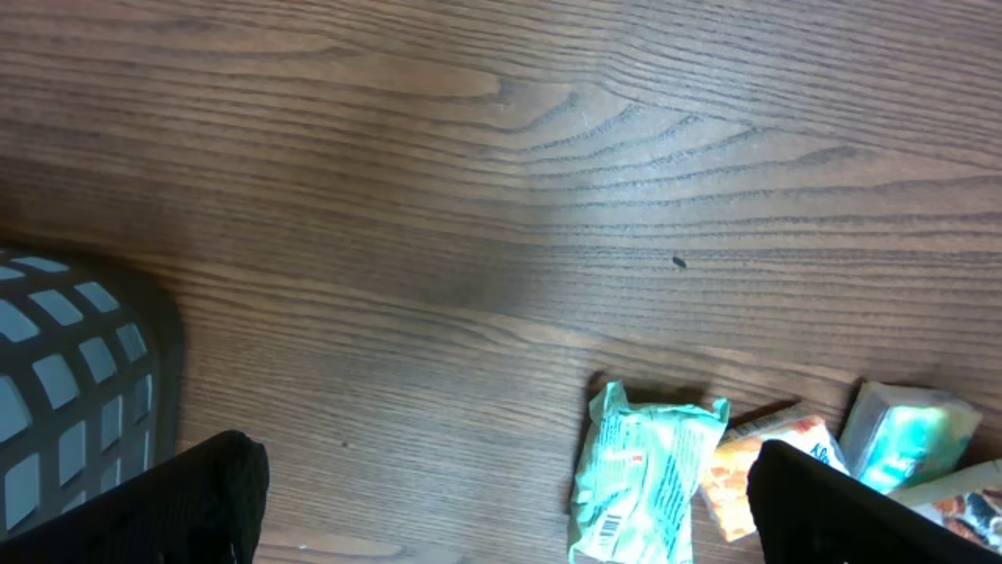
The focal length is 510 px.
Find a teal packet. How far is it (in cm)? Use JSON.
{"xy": [644, 472], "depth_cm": 27.6}
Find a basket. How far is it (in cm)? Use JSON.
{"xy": [63, 375], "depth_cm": 19.0}
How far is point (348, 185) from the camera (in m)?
0.266
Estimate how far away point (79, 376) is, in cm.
19.7
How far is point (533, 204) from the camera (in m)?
0.268
